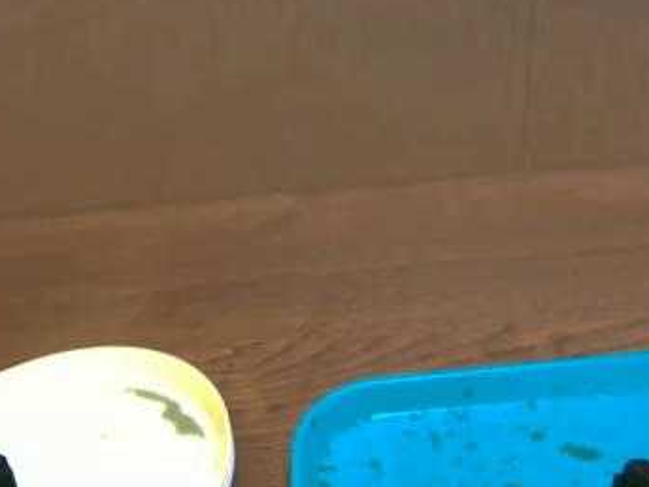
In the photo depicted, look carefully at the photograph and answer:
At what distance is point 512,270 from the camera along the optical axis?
456 mm

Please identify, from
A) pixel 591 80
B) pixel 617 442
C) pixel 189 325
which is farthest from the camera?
pixel 591 80

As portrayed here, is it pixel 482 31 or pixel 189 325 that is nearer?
pixel 189 325

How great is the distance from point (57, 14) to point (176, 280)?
0.909 feet

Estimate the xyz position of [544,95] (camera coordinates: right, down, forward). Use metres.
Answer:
(0.206, -0.139, 0.584)

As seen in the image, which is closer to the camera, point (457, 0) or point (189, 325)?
point (189, 325)

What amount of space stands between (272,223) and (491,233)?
195 millimetres

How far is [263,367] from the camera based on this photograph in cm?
38.5

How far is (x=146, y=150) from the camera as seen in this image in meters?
0.617

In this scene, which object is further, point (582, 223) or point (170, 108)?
point (170, 108)

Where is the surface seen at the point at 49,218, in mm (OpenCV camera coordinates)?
(-285, -26, 630)

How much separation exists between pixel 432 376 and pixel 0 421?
9.44 inches

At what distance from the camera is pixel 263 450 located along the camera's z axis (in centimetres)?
32.3

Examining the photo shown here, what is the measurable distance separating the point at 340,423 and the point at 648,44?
0.461 m

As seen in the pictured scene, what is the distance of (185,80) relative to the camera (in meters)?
0.585

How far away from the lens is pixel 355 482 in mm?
294

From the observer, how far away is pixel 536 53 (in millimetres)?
567

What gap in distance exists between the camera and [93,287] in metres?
0.495

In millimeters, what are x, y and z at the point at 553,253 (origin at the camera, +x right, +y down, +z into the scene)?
(176, 8, 472)

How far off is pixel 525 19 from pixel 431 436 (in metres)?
0.402

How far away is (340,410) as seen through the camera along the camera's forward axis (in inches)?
12.82

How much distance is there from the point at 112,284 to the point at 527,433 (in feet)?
1.118

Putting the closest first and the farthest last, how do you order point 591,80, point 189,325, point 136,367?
1. point 136,367
2. point 189,325
3. point 591,80
